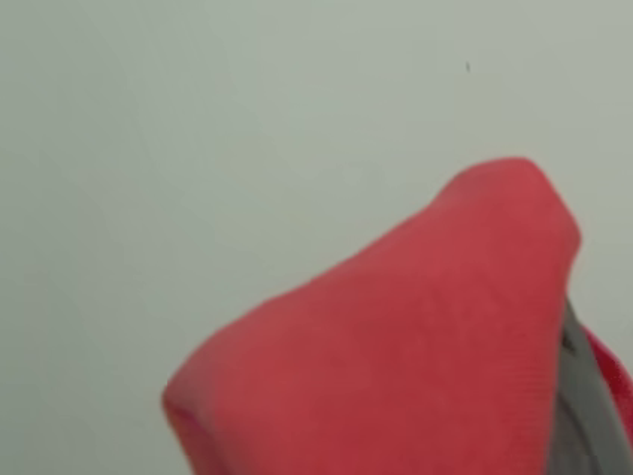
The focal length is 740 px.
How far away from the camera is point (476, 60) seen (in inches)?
25.08

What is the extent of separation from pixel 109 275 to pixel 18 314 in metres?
0.12

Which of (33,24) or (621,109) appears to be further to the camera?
(33,24)

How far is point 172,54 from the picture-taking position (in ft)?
2.37

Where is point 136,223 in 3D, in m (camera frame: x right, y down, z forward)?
(-0.176, -0.016, 0.786)

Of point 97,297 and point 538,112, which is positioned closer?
point 538,112

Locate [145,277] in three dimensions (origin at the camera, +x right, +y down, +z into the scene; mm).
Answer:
(-170, 38, 801)

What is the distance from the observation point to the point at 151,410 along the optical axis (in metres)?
0.85

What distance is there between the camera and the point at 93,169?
0.78m

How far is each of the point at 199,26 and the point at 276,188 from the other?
0.546 ft

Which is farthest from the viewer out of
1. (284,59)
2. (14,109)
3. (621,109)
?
(14,109)

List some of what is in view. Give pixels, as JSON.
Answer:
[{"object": "red cloth", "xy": [397, 404]}]

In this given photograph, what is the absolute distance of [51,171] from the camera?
795mm

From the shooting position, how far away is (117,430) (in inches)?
34.29

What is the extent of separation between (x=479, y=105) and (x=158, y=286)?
0.38 meters

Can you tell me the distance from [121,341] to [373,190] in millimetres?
321

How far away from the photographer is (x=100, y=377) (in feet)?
2.80

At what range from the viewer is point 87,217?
800 mm
